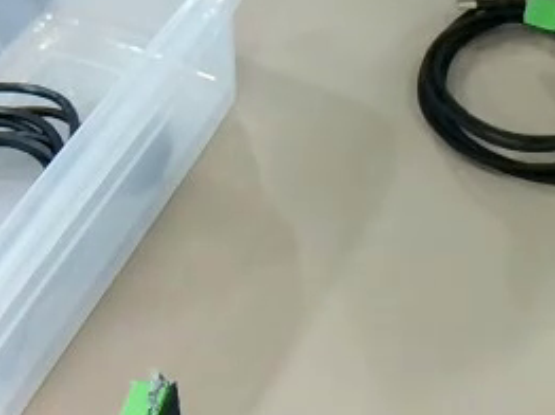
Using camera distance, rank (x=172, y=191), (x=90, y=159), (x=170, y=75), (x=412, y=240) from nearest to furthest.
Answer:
1. (x=90, y=159)
2. (x=170, y=75)
3. (x=412, y=240)
4. (x=172, y=191)

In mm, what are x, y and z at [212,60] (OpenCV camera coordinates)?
(-36, -79, 412)

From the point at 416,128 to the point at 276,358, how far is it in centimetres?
16.3

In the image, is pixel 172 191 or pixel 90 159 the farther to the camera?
pixel 172 191

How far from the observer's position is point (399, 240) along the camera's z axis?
40.8 cm

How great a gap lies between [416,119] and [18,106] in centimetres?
24.3

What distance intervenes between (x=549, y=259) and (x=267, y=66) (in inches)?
8.57

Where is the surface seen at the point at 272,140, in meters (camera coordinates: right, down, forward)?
(-0.004, -0.040, 0.456)

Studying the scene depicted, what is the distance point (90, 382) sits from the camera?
387mm

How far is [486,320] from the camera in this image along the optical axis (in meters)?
0.375

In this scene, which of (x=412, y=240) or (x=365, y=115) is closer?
(x=412, y=240)

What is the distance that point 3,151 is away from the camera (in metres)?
0.475

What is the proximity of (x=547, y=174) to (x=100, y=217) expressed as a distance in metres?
0.242

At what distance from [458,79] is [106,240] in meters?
0.235

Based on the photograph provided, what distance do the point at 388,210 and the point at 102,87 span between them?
206 millimetres

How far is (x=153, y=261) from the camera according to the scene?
422mm

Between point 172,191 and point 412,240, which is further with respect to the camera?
point 172,191

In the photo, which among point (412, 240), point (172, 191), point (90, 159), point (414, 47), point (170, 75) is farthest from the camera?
point (414, 47)

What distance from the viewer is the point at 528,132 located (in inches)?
17.14

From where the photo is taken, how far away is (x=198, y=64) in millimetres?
394

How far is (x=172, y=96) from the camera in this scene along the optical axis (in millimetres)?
382

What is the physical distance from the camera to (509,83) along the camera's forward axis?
1.501ft

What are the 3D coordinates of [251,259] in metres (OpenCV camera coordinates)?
(-0.015, 0.028, 0.414)
